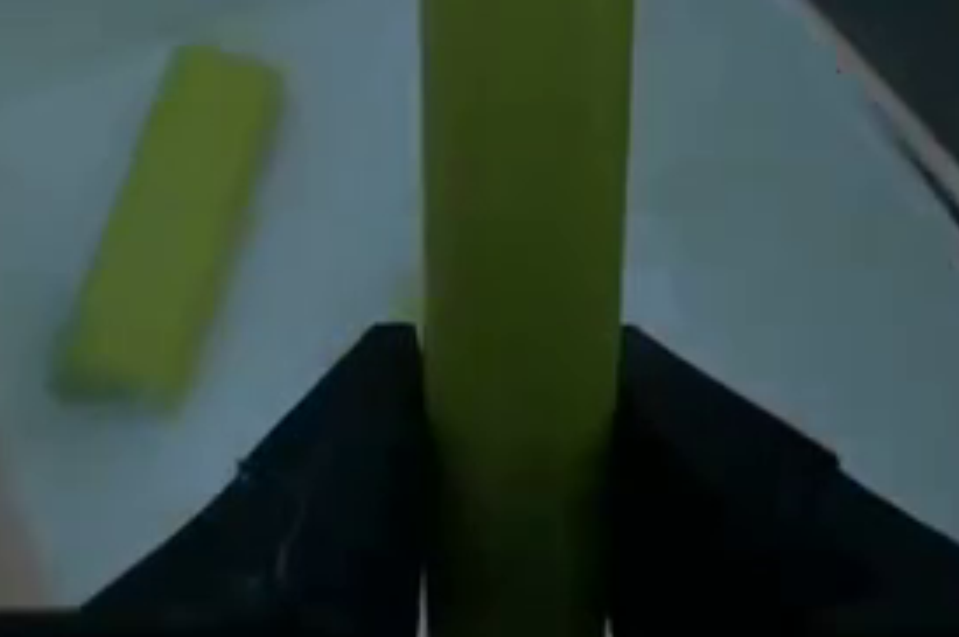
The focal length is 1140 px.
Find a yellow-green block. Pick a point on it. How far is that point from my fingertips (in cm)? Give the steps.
Where the fingertips would meet: at (510, 370), depth ≈ 10.9 cm
Yellow-green block: at (519, 141), depth ≈ 8.1 cm
Forward = object depth - fingertip depth = 8.1 - 10.9 = -2.8 cm
Right of the fingertips ≈ -0.2 cm
Down from the fingertips ≈ -2.1 cm
Distance = √(forward² + right² + down²) = √((-2.8)² + (-0.2)² + (-2.1)²) = 3.5 cm
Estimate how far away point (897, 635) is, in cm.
5.3
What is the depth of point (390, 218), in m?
0.242
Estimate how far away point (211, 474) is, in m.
0.217
